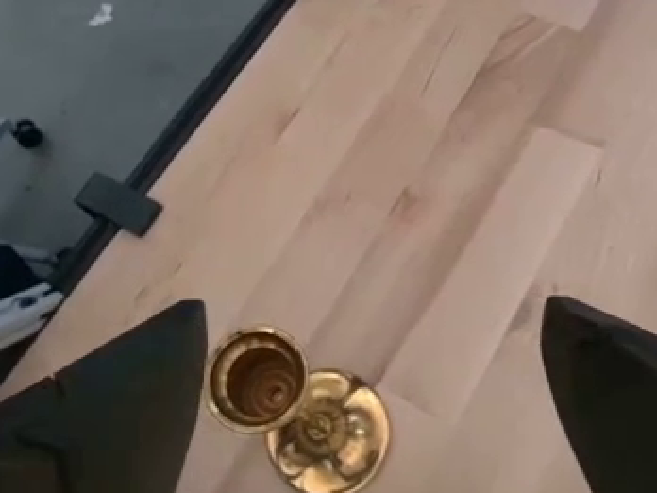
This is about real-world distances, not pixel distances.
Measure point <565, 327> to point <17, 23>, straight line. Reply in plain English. ~75.2 inches
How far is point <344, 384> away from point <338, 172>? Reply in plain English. Somewhere around 5.2 inches.
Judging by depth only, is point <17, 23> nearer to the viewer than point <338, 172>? no
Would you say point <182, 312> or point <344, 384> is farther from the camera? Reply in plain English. Probably point <344, 384>.
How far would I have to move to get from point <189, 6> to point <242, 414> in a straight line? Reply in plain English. The distance is about 62.3 inches.
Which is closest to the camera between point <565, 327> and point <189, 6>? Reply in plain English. Point <565, 327> sits closer.
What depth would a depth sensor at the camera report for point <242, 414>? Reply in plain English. 7.5 inches.
